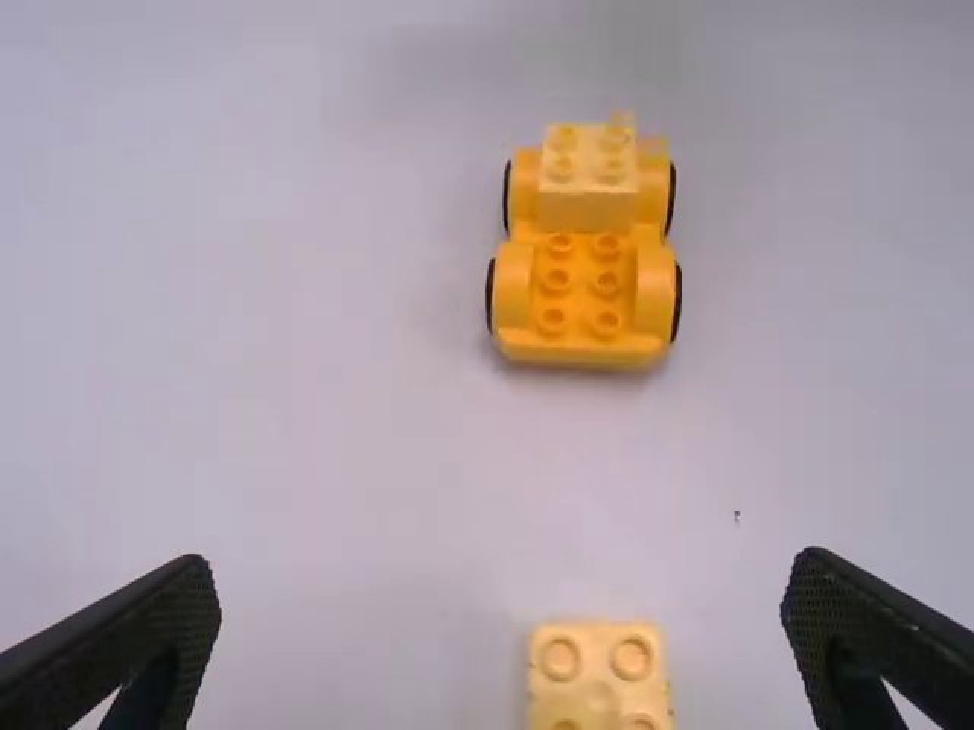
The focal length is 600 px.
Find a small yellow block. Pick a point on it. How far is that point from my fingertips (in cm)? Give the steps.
Where the fingertips would meet: pixel (503, 586), depth: about 9.5 cm
Small yellow block: pixel (597, 672), depth: about 13.3 cm
Ahead = object depth - fingertip depth = 13.3 - 9.5 = 3.8 cm
Right of the fingertips: about 2.1 cm
Down from the fingertips: about 3.4 cm
Total distance = sqrt(ahead^2 + right^2 + down^2) = sqrt(3.8^2 + 2.1^2 + 3.4^2) = 5.5 cm
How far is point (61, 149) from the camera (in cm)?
28.9
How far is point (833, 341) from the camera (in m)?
0.198
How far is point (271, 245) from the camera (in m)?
0.242
